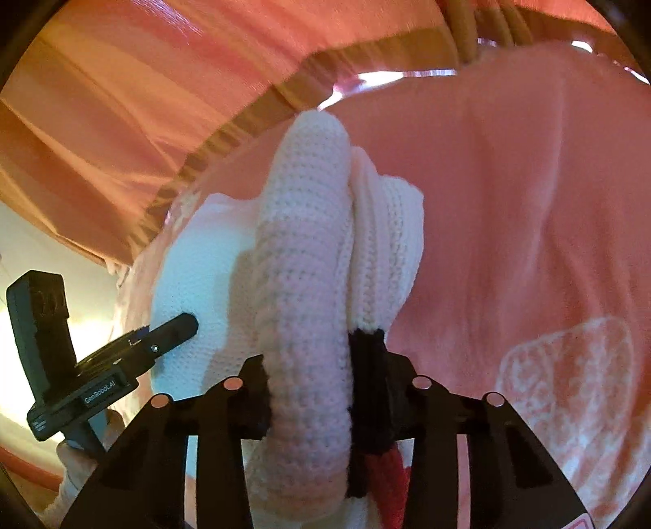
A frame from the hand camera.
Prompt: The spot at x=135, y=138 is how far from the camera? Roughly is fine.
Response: The camera is 12 inches from the spot at x=135, y=138.

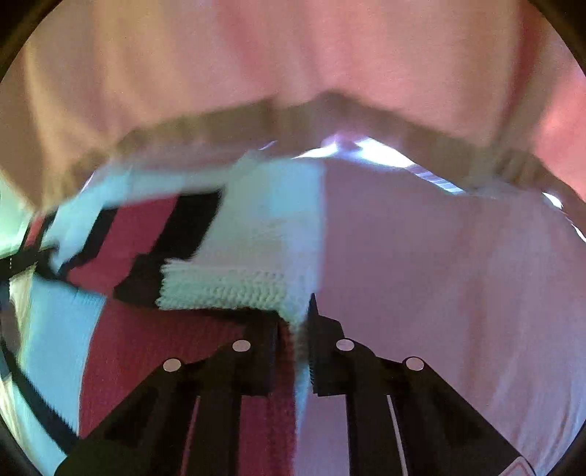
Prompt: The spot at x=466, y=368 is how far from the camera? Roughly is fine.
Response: The camera is 4 inches from the spot at x=466, y=368.

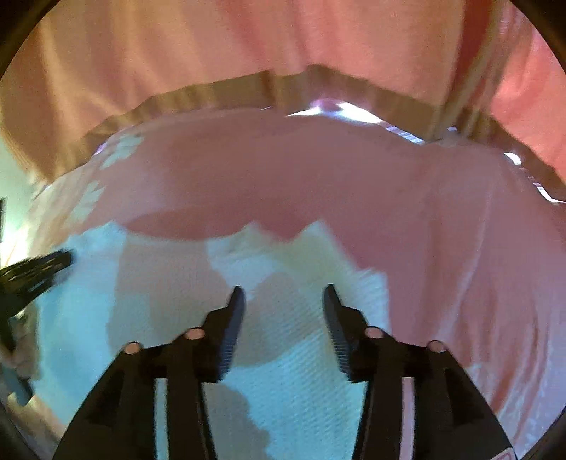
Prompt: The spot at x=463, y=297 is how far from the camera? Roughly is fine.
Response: The camera is 6 inches from the spot at x=463, y=297.

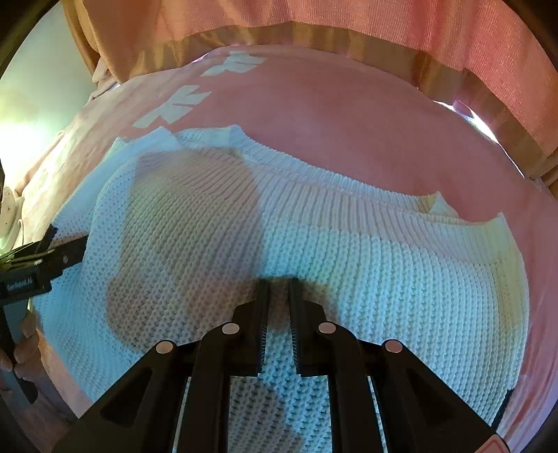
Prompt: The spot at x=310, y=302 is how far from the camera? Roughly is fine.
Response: The camera is 4 inches from the spot at x=310, y=302.

